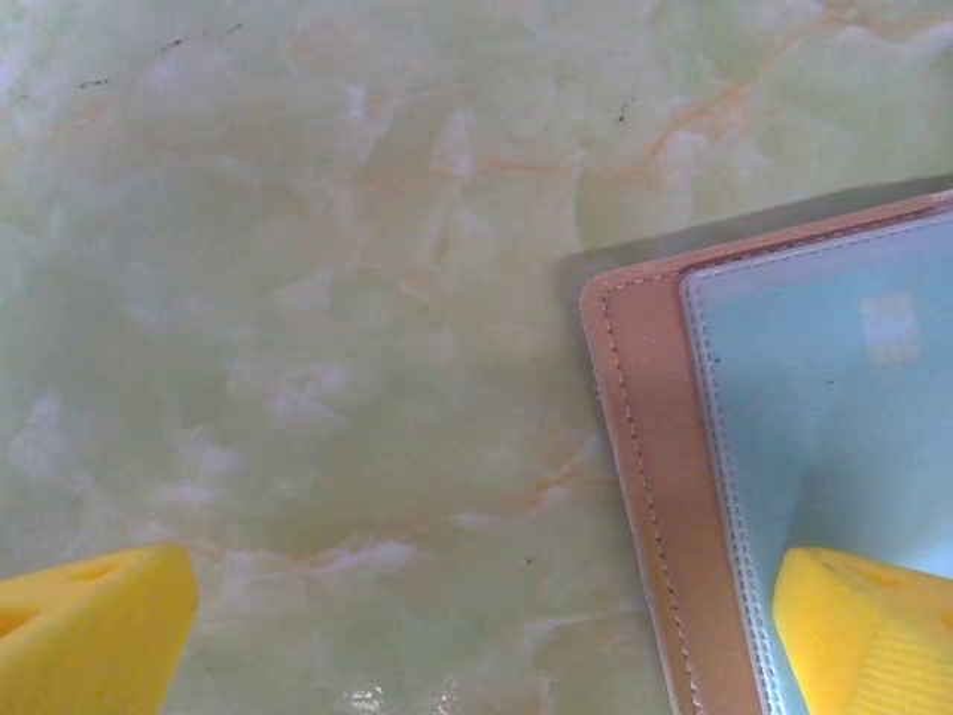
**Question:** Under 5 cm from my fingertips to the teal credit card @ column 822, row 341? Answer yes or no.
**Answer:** no

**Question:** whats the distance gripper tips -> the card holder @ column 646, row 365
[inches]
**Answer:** The card holder @ column 646, row 365 is 1.6 in away.

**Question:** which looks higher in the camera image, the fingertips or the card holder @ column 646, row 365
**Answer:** In the camera image, the card holder @ column 646, row 365 appears higher than the fingertips.

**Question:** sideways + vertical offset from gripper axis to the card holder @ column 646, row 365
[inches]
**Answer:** Shift 1.1 in right and 0.9 in up.

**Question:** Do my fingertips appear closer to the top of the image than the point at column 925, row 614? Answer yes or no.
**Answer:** Yes.

